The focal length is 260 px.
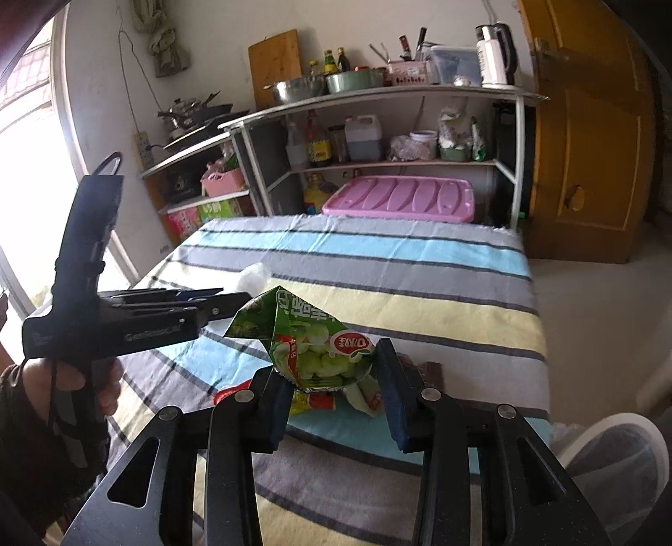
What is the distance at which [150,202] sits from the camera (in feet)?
3.723

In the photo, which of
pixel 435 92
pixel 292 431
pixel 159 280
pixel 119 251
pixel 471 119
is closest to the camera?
pixel 292 431

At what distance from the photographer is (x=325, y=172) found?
4.005 ft

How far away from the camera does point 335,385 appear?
11.3cm

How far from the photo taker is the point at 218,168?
97.8 centimetres

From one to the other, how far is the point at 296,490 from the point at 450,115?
3.620ft

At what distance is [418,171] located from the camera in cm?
105.9

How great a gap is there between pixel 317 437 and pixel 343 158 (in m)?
1.196

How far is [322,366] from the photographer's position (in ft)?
0.374

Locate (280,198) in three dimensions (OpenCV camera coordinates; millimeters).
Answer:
(-254, -400, 1169)

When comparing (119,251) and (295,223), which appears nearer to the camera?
(295,223)

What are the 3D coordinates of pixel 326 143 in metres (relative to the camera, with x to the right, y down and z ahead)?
(-0.036, -0.640, 1.071)

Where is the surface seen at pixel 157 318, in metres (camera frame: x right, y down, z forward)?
(-0.091, 0.018, 0.110)

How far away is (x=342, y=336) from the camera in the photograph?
0.400 feet

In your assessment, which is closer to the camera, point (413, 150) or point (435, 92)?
point (435, 92)

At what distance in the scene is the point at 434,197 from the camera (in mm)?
827

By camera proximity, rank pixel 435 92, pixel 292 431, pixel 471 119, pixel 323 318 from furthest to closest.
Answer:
pixel 471 119 > pixel 435 92 > pixel 292 431 > pixel 323 318

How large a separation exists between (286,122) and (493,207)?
43.51 inches

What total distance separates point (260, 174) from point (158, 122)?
86.4cm

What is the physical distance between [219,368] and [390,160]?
1099mm

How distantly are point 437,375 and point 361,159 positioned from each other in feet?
3.665

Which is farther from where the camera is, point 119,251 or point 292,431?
point 119,251

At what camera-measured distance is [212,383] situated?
204 mm
